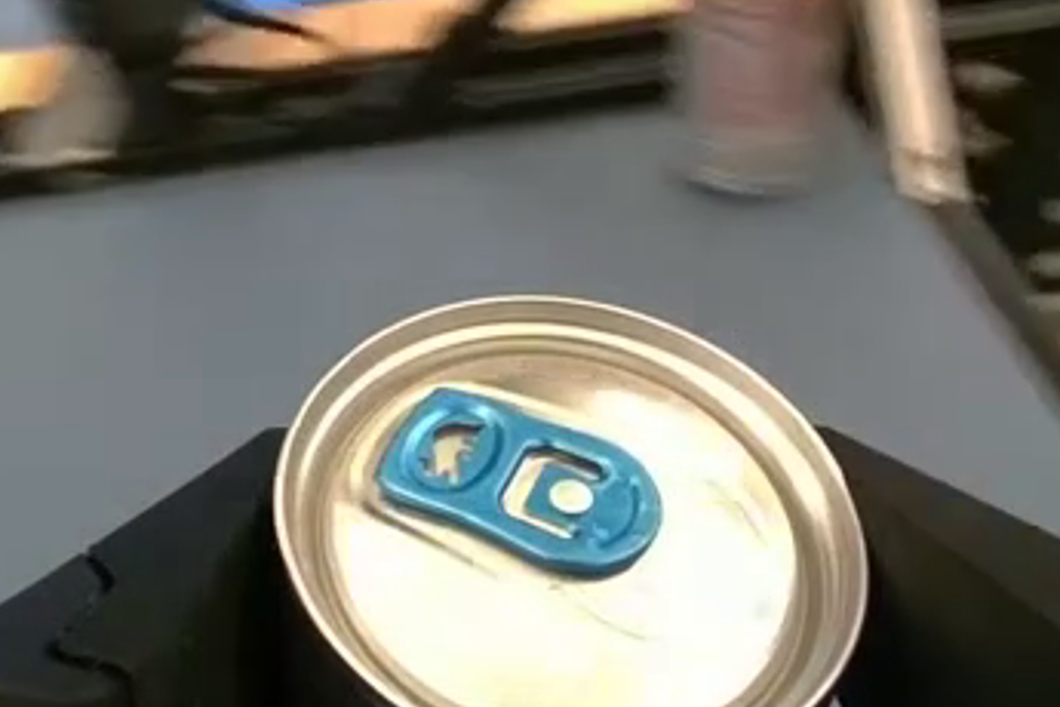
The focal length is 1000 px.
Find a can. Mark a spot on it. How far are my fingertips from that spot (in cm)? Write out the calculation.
Where the fingertips would meet: at (549, 476), depth ≈ 11.0 cm
Can: at (576, 548), depth ≈ 8.3 cm
Ahead = object depth − fingertip depth = 8.3 − 11.0 = -2.7 cm
Right of the fingertips ≈ 0.0 cm
Down from the fingertips ≈ 0.1 cm
Distance = √(ahead² + right² + down²) = √((-2.7)² + 0.0² + 0.1²) = 2.7 cm
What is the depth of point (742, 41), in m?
0.41
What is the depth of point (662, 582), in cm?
8.2
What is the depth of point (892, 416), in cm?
36.3
